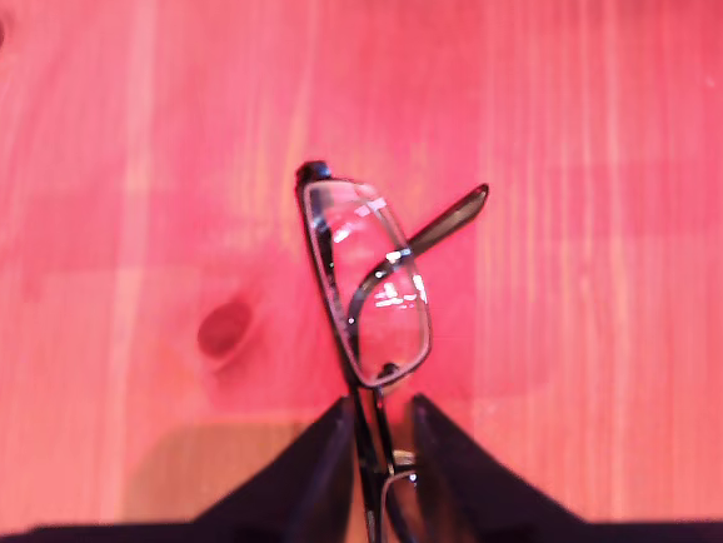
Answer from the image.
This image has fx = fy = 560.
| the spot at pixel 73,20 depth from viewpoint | 6.1 inches |
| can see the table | yes |
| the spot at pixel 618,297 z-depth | 5.9 inches |
